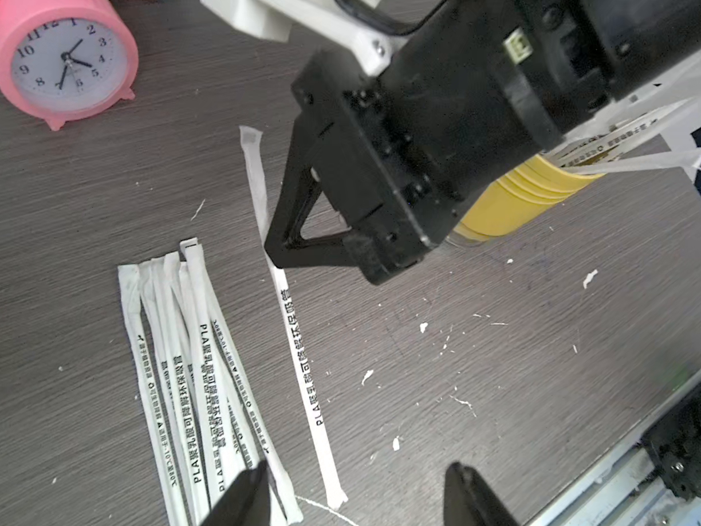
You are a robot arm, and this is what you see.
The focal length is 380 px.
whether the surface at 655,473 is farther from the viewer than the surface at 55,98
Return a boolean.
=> true
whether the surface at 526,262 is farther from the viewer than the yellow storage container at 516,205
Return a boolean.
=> true
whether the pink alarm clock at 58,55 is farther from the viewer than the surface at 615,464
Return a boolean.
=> false
